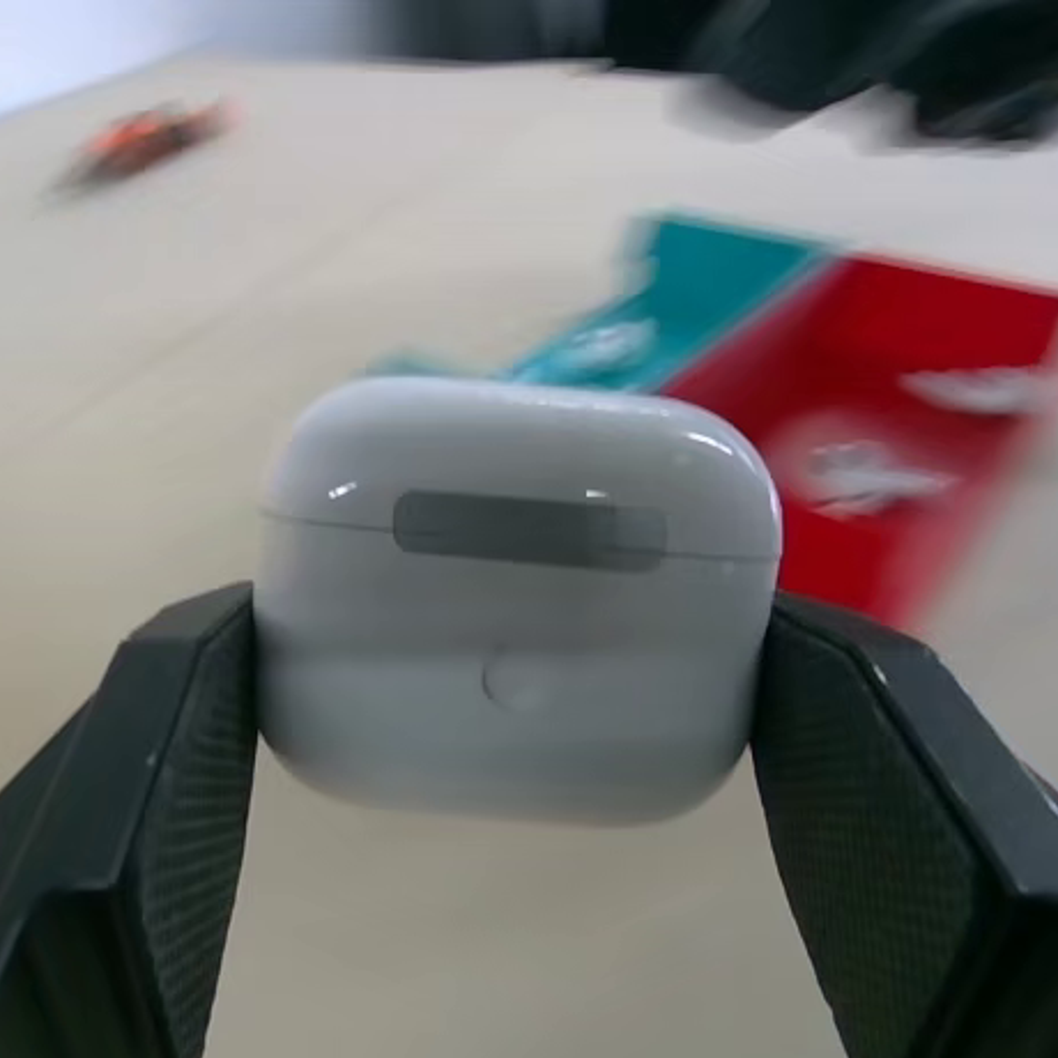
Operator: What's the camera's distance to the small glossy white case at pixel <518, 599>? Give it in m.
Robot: Around 0.086 meters
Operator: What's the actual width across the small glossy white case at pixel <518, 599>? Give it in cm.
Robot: Around 4.9 centimeters
